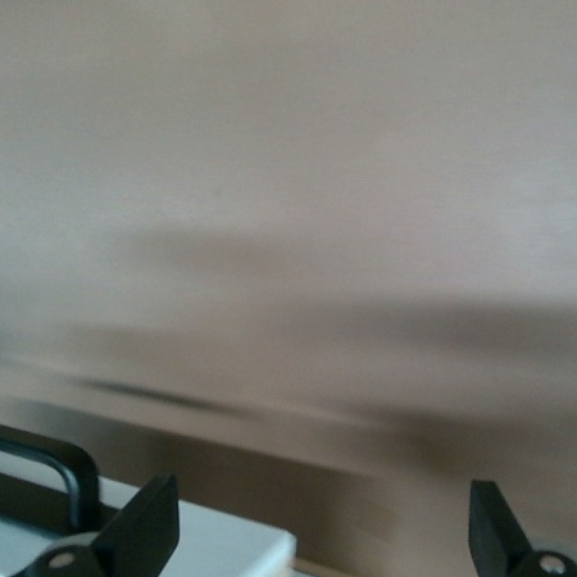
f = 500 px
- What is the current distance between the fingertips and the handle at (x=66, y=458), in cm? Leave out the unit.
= 16.1
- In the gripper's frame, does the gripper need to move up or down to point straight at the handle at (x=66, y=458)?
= down
